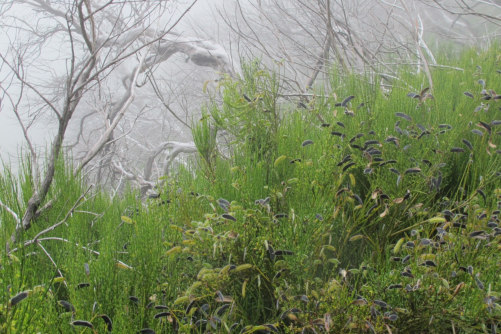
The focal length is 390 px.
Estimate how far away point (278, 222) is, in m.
1.059
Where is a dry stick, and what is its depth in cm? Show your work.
Location: (55, 239)
Opposite edges: (12, 250), (98, 251)
Size in pixels = √((98 - 12)² + (251 - 250)²) = 86 px
True size ≈ 27.2 cm
Distance = focal length · true size / size in pixels = 390 · 27.2 / 86 = 123.3 cm
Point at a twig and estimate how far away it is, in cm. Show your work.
Location: (55, 225)
Opposite edges: (7, 253), (92, 186)
Size in pixels = √((92 - 7)² + (253 - 186)²) = 108 px
True size ≈ 29.7 cm
Distance = focal length · true size / size in pixels = 390 · 29.7 / 108 = 107.2 cm
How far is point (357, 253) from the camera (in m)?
1.291
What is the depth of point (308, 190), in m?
1.191
